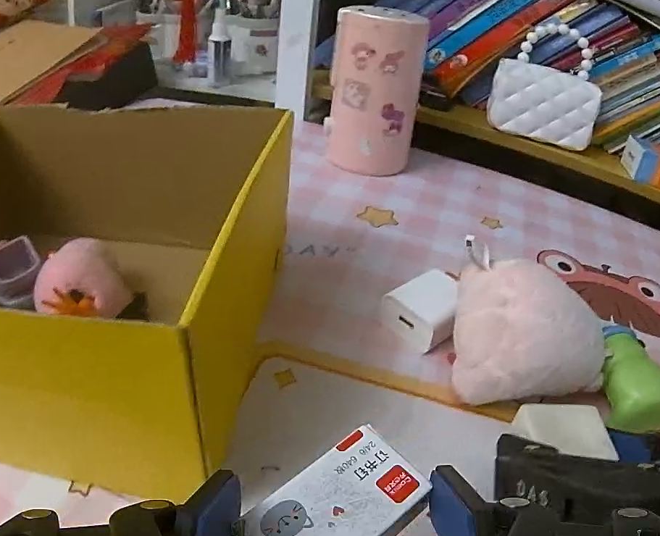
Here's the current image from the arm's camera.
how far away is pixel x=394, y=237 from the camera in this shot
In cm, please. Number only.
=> 46.0
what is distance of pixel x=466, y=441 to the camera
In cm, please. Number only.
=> 29.2
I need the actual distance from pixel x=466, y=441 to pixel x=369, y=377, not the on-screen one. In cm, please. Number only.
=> 7.1
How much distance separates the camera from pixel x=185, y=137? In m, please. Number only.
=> 0.358
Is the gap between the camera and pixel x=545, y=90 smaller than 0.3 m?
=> no
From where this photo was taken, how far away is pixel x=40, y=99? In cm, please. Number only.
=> 57.5
